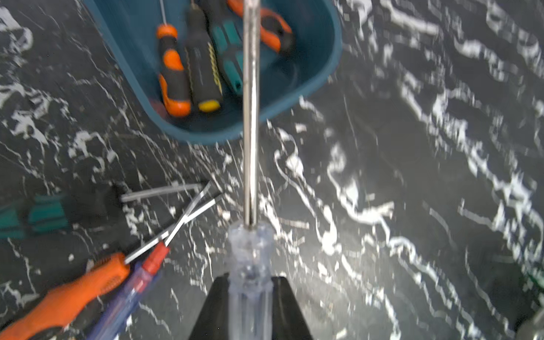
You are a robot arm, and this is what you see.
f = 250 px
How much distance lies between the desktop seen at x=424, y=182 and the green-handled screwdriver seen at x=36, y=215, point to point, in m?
roughly 0.346 meters
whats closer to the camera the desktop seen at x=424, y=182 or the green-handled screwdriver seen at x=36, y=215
Pretty sure it's the green-handled screwdriver.
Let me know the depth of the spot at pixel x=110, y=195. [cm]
The camera is 20.5 centimeters from the spot at pixel x=110, y=195.
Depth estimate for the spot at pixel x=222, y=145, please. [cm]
Maybe 23.5 centimeters.
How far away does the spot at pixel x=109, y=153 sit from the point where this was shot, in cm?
It's about 21.5 centimeters away.
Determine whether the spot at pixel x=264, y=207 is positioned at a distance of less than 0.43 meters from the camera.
yes
